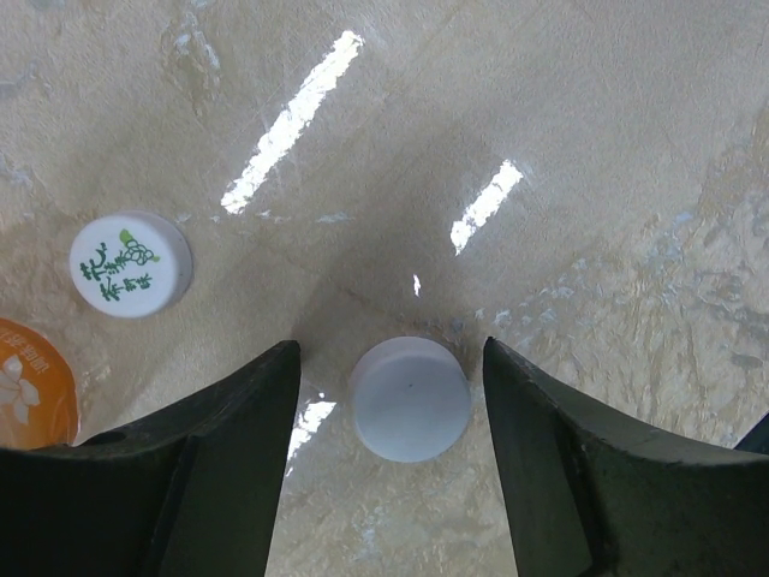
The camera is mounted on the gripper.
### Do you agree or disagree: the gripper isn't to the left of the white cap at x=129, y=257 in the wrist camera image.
Agree.

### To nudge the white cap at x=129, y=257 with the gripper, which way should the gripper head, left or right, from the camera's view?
Left.

